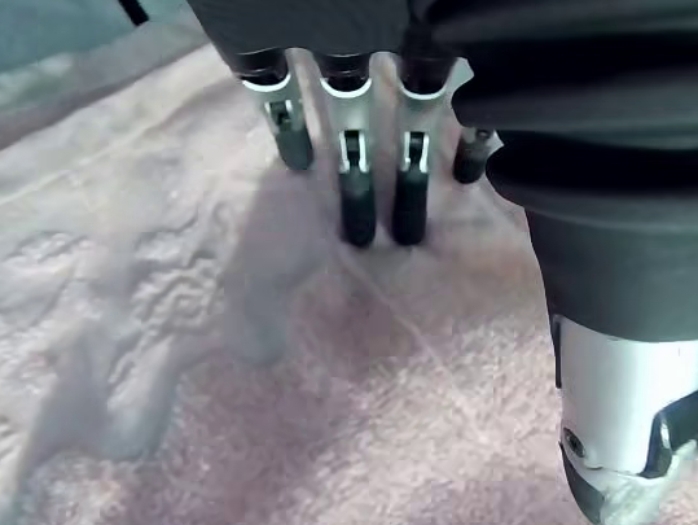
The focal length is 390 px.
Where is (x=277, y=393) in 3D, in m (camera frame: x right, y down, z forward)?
(-0.026, 0.048, 0.146)

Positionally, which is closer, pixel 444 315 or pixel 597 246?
pixel 597 246

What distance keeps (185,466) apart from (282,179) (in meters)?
0.120

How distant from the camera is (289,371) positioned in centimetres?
14.5

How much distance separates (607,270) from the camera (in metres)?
0.063

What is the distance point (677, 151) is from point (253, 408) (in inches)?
5.62

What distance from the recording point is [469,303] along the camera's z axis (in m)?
0.143

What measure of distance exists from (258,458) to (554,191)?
5.15 inches

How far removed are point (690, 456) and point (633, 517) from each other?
2.1 centimetres

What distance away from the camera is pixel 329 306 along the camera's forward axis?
0.152 metres

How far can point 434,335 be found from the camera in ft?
0.455

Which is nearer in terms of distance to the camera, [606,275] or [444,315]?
[606,275]

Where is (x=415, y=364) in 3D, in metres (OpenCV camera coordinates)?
(0.024, 0.037, 0.139)

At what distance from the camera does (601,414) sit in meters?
0.077

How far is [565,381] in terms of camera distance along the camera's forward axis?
8.1cm

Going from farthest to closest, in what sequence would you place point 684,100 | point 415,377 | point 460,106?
point 415,377
point 460,106
point 684,100

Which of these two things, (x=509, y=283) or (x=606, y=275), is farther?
(x=509, y=283)

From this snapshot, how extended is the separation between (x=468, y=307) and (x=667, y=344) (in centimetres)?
7.9

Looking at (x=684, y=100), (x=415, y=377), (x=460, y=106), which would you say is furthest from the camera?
(x=415, y=377)

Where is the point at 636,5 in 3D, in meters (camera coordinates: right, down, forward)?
(0.036, -0.032, 0.047)

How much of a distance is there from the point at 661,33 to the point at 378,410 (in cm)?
12.7

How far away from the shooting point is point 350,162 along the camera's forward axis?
148 mm

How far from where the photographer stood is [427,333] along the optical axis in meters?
0.140
